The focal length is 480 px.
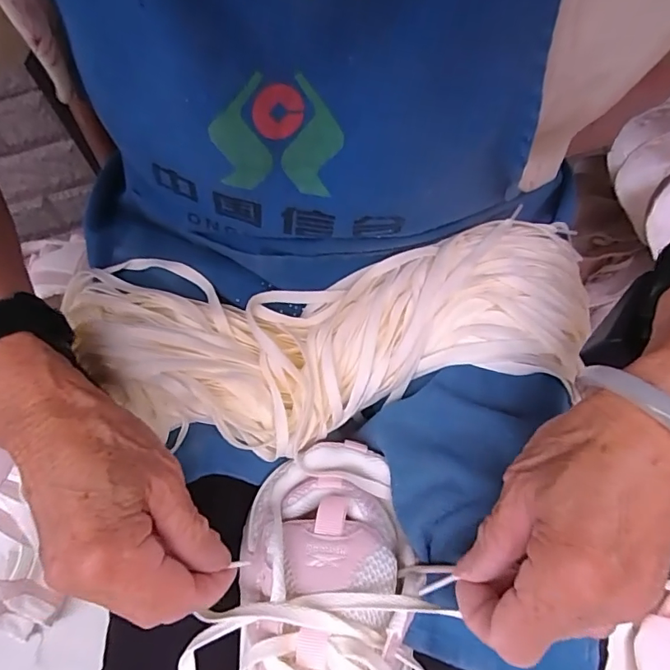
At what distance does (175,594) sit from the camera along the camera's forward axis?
0.696 ft

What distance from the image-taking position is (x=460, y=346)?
1.025 feet

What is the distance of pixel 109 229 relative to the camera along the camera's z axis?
1.212 ft

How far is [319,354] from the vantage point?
12.19 inches

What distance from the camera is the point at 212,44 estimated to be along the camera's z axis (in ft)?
0.668

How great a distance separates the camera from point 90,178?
641 millimetres

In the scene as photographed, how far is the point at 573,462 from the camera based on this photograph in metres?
0.186

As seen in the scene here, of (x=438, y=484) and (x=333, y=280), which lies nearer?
(x=438, y=484)

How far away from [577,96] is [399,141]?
0.086 meters

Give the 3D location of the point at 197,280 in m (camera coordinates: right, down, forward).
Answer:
(-0.094, -0.037, 0.332)

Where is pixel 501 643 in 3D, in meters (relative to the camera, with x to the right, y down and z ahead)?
(0.064, 0.119, 0.187)

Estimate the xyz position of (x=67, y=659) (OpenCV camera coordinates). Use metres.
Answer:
(-0.317, 0.386, 0.576)

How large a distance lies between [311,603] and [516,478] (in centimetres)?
12.1

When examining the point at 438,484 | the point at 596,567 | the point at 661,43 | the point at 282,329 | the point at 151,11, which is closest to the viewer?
the point at 596,567

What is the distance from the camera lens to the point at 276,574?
0.802 ft

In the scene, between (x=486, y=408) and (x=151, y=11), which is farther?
(x=486, y=408)

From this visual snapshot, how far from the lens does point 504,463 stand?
0.888 ft

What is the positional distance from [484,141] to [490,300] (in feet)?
0.367

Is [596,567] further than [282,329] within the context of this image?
No

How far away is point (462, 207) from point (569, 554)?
0.619ft

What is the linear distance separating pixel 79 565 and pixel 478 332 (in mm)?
246

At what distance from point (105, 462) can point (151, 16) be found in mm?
185

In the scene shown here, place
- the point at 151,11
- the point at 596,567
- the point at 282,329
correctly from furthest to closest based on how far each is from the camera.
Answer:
the point at 282,329
the point at 151,11
the point at 596,567
